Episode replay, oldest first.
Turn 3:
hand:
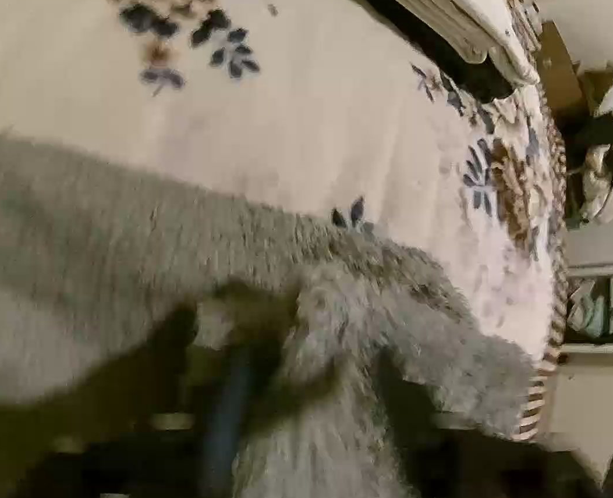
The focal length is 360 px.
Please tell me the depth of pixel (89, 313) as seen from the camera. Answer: I'd estimate 4.3 inches.
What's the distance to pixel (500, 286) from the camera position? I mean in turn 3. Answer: 12.7 inches from the camera.
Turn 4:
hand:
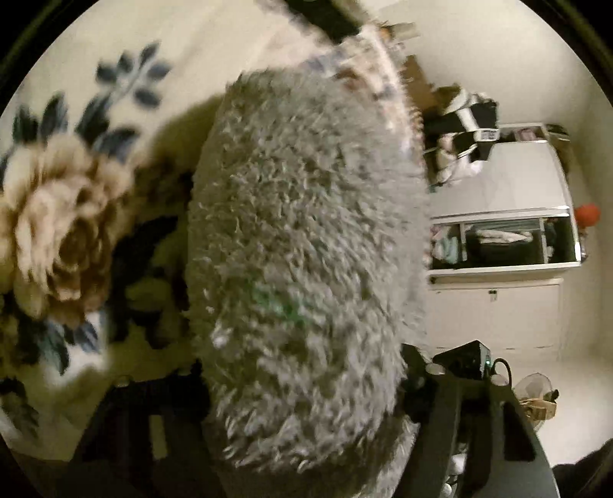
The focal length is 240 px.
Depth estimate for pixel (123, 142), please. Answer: That's 4.7 inches.
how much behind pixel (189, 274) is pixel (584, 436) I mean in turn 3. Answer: About 70.5 inches.
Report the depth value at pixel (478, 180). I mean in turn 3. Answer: It's 12.0 inches away.
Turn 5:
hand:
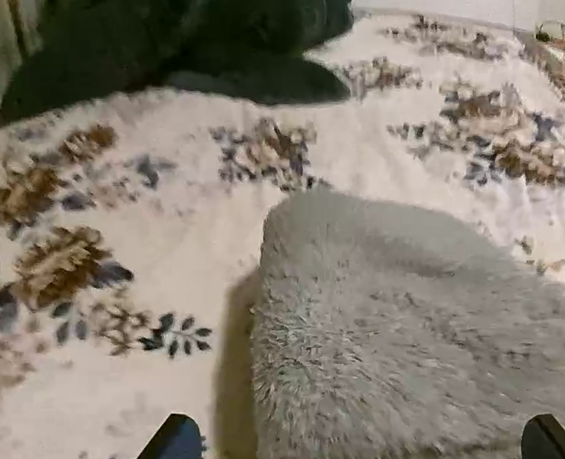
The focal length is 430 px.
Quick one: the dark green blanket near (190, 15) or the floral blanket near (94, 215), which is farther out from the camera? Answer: The dark green blanket.
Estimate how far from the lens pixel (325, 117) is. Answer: Somewhere near 36.1 inches.
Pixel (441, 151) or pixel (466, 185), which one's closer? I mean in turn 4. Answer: I'd say pixel (441, 151).
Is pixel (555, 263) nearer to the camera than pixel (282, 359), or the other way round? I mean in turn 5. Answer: Pixel (282, 359) is the nearer one.
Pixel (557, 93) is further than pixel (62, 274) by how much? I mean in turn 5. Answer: By about 16.1 inches.
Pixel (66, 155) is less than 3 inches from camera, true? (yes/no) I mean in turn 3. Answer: No
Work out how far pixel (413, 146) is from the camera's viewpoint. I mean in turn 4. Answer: 17.4 inches or so.
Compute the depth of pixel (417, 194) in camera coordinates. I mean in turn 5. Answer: 28.4 inches from the camera.
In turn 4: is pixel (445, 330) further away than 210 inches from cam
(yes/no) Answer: No
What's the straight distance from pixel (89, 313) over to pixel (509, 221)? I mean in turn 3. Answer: About 15.7 inches apart.
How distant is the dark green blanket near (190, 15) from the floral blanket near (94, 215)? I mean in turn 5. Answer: It comes to 22.4 inches.
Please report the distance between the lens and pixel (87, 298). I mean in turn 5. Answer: The depth is 21.4 inches.
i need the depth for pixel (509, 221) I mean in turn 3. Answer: Roughly 13.9 inches.
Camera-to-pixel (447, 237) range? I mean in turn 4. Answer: I'd say 89.5 inches.
